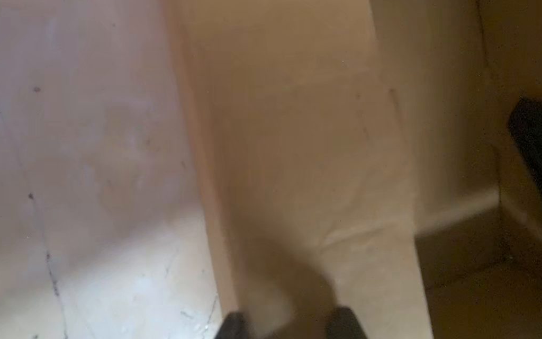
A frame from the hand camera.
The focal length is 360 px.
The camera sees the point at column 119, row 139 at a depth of 13.6 cm.
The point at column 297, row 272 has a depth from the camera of 9.2 cm.
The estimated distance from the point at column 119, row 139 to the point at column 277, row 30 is 8.0 cm.
